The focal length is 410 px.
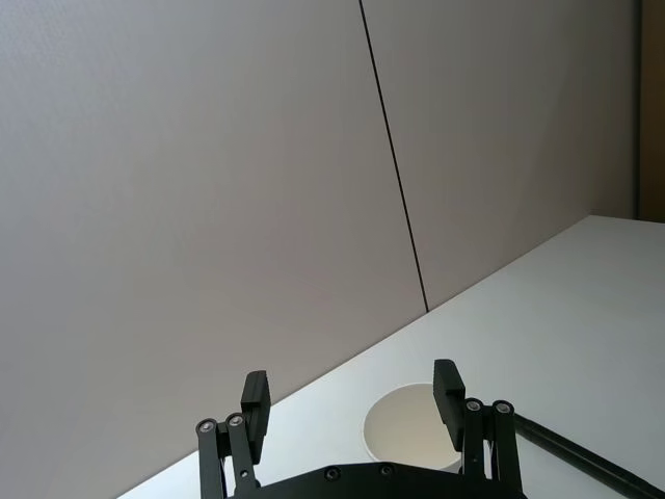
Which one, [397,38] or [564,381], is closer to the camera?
[564,381]

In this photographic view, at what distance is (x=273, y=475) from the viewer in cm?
41.6

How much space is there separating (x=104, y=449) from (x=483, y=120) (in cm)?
64.8

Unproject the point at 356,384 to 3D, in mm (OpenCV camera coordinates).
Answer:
(29, 177, 513)

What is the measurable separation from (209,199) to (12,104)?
0.182 m

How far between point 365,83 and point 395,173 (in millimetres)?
122

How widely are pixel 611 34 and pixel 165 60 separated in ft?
2.544

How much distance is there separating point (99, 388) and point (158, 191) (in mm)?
209

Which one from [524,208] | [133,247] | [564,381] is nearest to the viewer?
[133,247]

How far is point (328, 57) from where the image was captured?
1.581ft

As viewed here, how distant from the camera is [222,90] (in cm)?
42.9

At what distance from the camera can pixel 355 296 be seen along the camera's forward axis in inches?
21.94

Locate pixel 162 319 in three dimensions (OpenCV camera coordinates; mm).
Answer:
(-182, 81, 434)

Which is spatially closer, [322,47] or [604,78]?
[322,47]

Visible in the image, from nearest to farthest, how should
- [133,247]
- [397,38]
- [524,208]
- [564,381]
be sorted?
[133,247]
[564,381]
[397,38]
[524,208]

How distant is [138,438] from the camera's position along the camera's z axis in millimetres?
440

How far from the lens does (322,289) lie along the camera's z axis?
1.736 feet

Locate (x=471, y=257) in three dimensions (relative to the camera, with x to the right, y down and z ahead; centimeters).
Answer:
(22.1, 2.3, 65.9)

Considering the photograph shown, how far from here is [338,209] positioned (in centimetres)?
52.2

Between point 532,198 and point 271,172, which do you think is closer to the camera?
point 271,172

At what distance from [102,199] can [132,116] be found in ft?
0.275

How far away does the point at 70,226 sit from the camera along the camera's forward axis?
0.379 metres

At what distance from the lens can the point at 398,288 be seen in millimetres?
594
